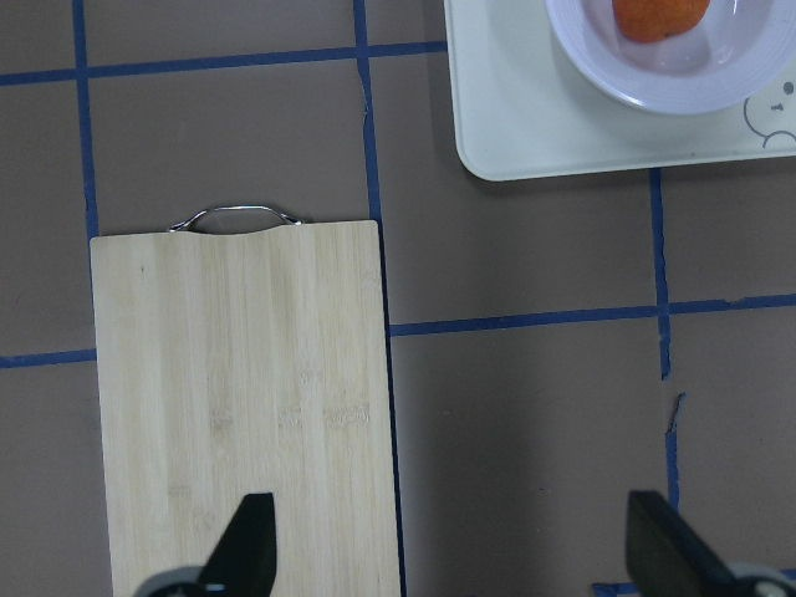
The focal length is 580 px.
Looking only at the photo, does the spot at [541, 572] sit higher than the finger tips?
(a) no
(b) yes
a
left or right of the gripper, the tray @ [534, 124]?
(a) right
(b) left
a
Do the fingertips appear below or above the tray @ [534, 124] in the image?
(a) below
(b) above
a
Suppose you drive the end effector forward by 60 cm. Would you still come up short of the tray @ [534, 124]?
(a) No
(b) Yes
a
